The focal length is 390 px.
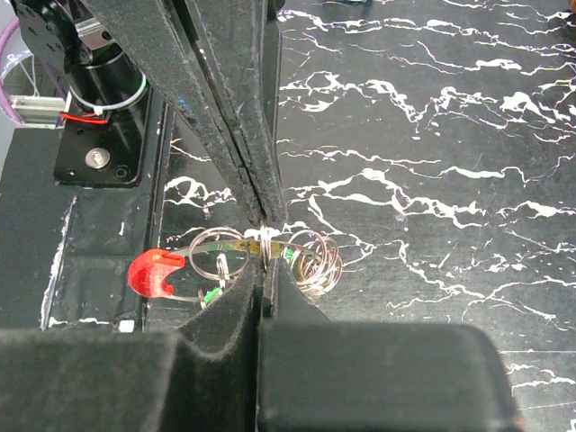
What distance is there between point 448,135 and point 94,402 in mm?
405

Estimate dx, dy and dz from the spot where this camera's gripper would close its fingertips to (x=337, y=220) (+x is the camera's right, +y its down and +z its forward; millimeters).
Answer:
(51, -15, 186)

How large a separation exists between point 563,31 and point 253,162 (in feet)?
1.73

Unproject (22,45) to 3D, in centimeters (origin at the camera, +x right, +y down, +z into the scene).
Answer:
(-26.0, -16.6, 37.7)

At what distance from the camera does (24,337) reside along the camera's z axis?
0.108 feet

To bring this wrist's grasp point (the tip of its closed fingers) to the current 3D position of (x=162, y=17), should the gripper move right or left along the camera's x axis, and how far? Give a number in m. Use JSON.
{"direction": "left", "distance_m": 0.021}

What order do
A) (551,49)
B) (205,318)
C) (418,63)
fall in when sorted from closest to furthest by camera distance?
(205,318) → (418,63) → (551,49)

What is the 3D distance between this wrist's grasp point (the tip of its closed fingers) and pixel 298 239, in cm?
17.6

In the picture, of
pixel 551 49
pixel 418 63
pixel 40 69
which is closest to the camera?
pixel 40 69

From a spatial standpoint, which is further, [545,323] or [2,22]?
[2,22]

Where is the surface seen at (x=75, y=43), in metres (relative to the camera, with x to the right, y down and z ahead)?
(-0.141, -0.114, 0.257)

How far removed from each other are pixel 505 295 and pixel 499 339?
3.8cm

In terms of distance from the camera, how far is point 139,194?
0.33 m

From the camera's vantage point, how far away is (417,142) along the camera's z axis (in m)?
0.38

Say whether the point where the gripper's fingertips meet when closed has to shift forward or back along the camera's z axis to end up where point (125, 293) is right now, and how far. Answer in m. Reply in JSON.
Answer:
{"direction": "forward", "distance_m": 0.147}

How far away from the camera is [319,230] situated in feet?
1.08

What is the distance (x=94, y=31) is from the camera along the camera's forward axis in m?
0.25

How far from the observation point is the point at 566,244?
0.35 m

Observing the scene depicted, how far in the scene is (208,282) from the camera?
0.994 feet

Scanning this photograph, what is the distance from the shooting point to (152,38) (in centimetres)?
9.4

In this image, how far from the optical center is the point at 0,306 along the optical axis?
0.28 metres

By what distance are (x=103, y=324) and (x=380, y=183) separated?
10.02 inches

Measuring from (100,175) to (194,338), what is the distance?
292 millimetres

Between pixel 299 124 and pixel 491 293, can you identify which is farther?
pixel 299 124

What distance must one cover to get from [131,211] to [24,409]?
312 millimetres

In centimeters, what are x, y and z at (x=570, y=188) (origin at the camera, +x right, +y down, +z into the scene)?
(27.1, -2.6, 37.3)

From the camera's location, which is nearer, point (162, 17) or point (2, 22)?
point (162, 17)
